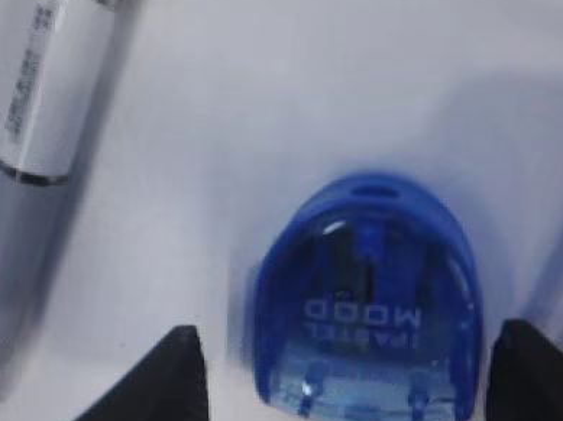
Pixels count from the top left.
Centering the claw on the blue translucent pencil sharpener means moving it 0.1 in to the right and 0.5 in up.
